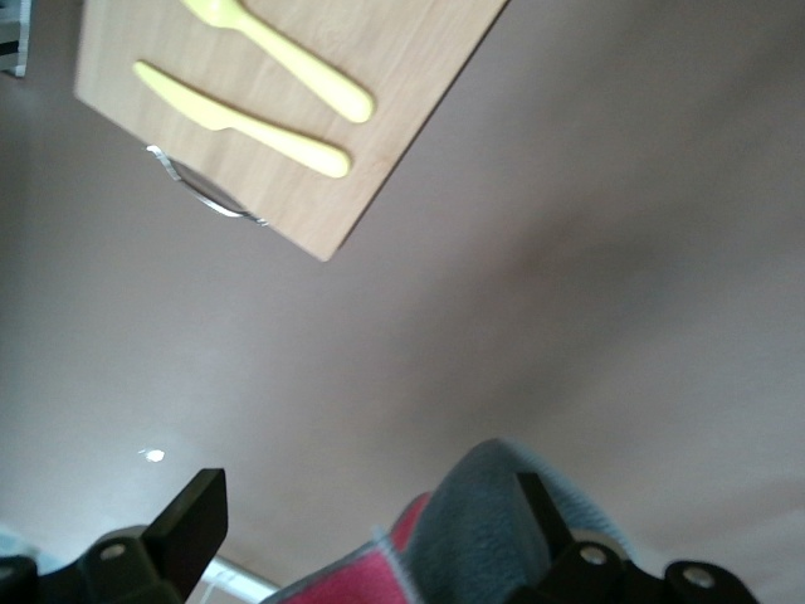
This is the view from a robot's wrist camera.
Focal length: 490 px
[request] sideways + vertical offset from gripper axis to the cloth located at column 484, row 535
Answer in meters.
[reply] 0.039 right, 0.025 down
[request] In this picture, how far from the camera is the cloth located at column 484, row 535 (meters)? Leave out the unit.
[reply] 0.175
